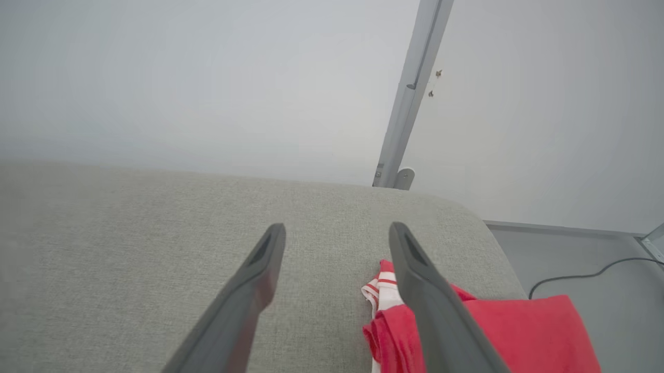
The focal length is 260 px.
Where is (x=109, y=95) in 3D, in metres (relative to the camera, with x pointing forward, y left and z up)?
(0.430, 0.384, 0.157)

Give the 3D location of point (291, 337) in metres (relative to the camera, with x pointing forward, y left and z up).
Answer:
(0.224, 0.035, -0.133)

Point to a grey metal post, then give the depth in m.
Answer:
(410, 93), 0.530 m

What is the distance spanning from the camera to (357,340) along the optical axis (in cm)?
22.9

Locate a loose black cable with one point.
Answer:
[597,273]

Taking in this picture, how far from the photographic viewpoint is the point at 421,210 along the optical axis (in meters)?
0.37

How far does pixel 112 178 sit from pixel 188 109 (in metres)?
0.17

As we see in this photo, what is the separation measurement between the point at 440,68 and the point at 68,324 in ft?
2.09

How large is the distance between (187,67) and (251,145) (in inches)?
6.84

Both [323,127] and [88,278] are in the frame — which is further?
[323,127]

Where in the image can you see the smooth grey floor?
[570,243]

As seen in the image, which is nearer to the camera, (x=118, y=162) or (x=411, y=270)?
(x=411, y=270)

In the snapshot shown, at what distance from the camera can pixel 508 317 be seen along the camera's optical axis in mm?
208

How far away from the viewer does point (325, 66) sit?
43.7 centimetres

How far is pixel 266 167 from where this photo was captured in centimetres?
56.4

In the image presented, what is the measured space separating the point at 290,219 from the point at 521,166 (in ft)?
2.20

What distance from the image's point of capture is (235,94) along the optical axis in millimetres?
452

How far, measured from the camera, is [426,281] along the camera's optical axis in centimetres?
8.0

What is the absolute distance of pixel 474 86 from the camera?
532 millimetres

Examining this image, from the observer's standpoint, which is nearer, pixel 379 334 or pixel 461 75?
pixel 379 334
